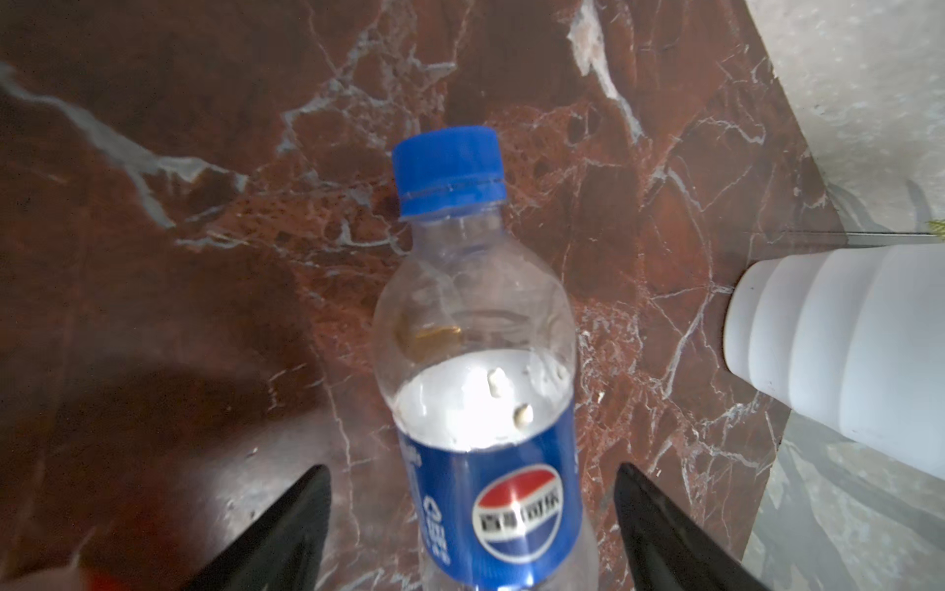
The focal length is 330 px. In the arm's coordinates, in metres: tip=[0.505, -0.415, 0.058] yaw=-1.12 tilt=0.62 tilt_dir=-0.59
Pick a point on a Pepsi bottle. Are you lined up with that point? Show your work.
Pepsi bottle: pixel (474, 345)
Spot straight below the gripper: (468, 485)
Error right in the image ≈ -0.002 m
Error up in the image ≈ 0.041 m
Image right, in the arm's axes = (cos(yaw), sin(yaw)) = (cos(-1.12), sin(-1.12)) = (0.436, -0.900)
Image up, in the arm's axes = (-sin(yaw), cos(yaw)) = (0.900, 0.436)
Move = error right × image right + error up × image up = -0.002 × (0.436, -0.900) + 0.041 × (0.900, 0.436) = (0.036, 0.020) m
Target = tip + move = (0.505, -0.415) + (0.036, 0.020) = (0.541, -0.395) m
Length of the move = √(0.036² + 0.020²) = 0.041 m
Lined up (within 0.02 m)? 0.041 ≥ 0.02, so no
